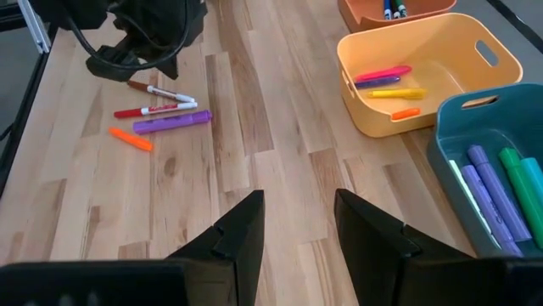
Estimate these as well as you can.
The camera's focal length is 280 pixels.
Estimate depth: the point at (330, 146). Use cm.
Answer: Approximately 39.3 cm.
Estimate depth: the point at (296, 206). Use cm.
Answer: Approximately 35.3 cm.
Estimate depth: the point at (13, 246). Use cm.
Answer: Approximately 35.9 cm.
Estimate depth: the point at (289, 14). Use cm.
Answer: Approximately 55.4 cm.
